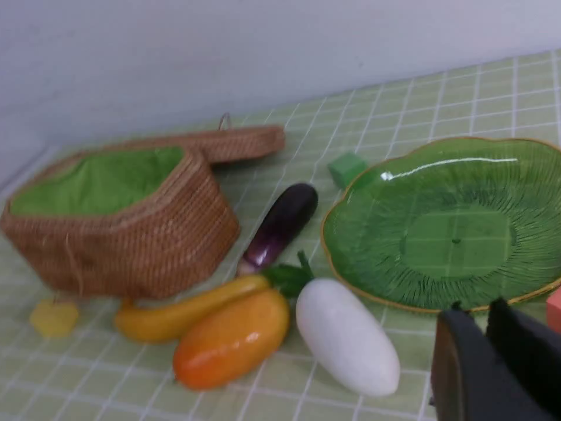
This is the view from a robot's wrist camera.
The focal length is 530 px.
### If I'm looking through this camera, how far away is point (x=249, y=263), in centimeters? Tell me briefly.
Measured from the camera, point (x=249, y=263) is 54.7 cm away.

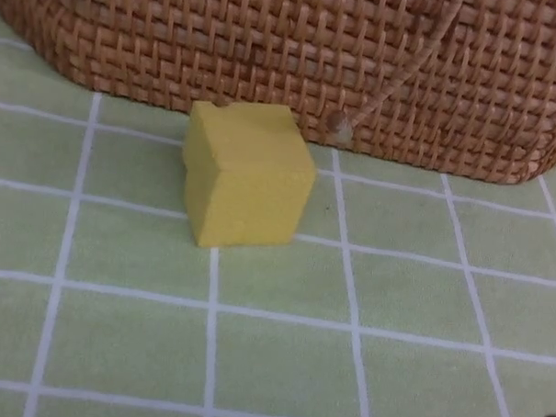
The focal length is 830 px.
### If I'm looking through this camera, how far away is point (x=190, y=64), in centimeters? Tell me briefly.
Measured from the camera, point (x=190, y=64) is 30.9 cm away.

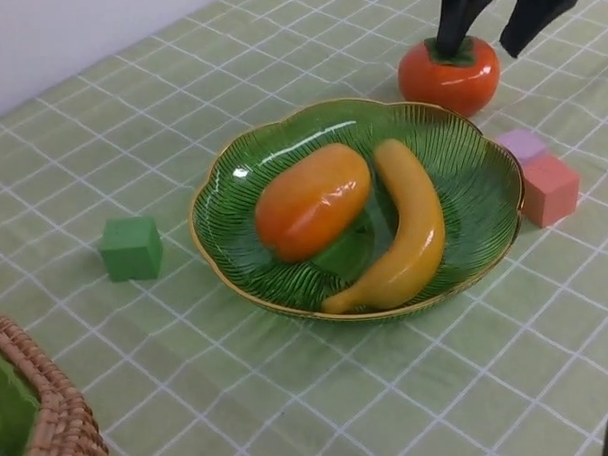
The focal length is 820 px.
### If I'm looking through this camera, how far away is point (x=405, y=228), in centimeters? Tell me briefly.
Measured from the camera, point (x=405, y=228) is 56.4 cm away.

